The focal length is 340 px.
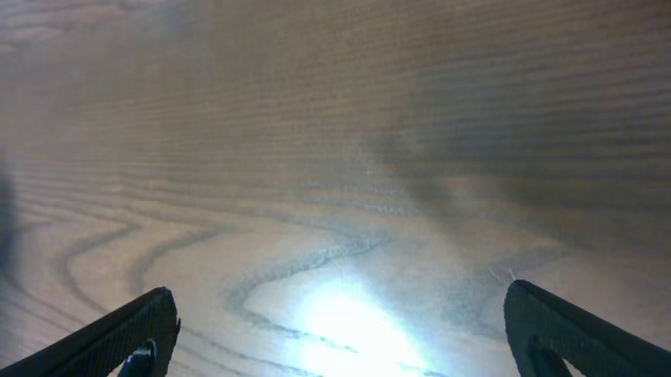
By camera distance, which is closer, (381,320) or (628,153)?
(628,153)

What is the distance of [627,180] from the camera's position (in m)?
0.140

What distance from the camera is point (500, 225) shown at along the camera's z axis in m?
0.158

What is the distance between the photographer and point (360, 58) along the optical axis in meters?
0.194

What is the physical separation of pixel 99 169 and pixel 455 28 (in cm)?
28.9

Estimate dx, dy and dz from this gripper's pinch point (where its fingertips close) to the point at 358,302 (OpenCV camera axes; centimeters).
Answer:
(1.4, 2.7, 8.9)

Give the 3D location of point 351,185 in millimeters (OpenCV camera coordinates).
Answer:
(11, -1, 190)

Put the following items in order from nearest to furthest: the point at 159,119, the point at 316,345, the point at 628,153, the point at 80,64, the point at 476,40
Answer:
1. the point at 628,153
2. the point at 476,40
3. the point at 316,345
4. the point at 159,119
5. the point at 80,64

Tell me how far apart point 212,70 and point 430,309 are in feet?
0.683

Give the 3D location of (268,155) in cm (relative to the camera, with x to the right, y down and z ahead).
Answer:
(-4.0, -2.0, 21.4)

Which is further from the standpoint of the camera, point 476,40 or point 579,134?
point 476,40

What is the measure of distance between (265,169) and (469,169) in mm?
119

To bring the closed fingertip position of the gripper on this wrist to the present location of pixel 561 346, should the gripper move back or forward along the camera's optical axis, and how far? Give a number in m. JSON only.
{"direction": "back", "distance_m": 0.023}

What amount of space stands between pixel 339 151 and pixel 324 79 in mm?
45

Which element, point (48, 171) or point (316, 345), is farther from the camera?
point (48, 171)

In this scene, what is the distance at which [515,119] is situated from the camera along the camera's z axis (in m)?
0.159

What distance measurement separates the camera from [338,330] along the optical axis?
0.187 metres

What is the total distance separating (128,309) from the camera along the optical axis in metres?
0.078

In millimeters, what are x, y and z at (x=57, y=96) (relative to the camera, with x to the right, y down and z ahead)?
(-259, -85, 317)

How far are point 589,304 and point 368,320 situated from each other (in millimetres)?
100

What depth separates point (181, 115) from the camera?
0.816 feet

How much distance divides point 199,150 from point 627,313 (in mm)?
249

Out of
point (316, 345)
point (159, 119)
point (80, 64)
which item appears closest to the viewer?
point (316, 345)

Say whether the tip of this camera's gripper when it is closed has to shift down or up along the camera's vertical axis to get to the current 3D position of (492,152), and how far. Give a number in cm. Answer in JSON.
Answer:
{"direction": "up", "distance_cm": 5.1}

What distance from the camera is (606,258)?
0.462 ft

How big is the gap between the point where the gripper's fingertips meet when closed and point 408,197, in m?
0.096

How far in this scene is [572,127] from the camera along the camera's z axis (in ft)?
0.489
